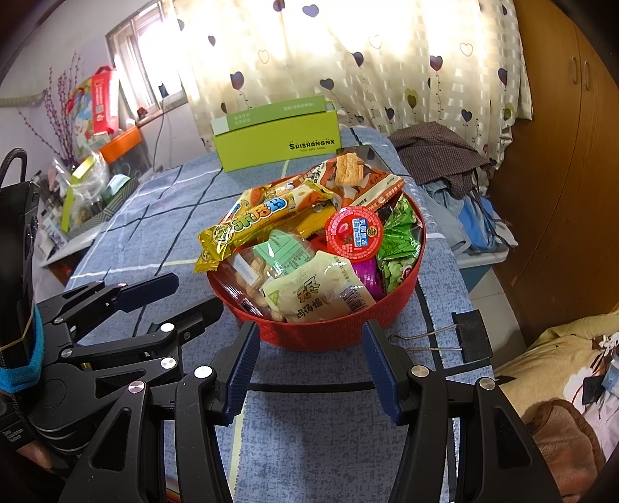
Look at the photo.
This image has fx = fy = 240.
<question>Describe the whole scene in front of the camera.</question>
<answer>A red basket full of packaged snacks sits on a table covered with a blue cloth, with a green box behind it and black gripper fingers in the foreground. Behind the table are pale curtains with a heart pattern and a small window. A brown wooden cabinet stands on the right, and assorted household items are piled on the left.</answer>
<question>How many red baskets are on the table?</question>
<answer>There is one red basket on the table.</answer>
<question>Quick one: depth of the black binder clip located at [464, 336]? Tell me briefly.</question>
<answer>16.6 centimetres, roughly.</answer>
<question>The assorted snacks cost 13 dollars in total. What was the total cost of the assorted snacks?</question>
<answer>13 dollars</answer>
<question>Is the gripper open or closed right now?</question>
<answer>The gripper is open.</answer>
<question>10 centimetres: is the green packet located at [398, 247] farther than that from the camera? (Y/N)</question>
<answer>Y</answer>
<question>How much farther than the red jelly cup located at [354, 231] is the spot located at [279, 139] from the camera? Tell me briefly.</question>
<answer>Something like 25.2 centimetres.</answer>
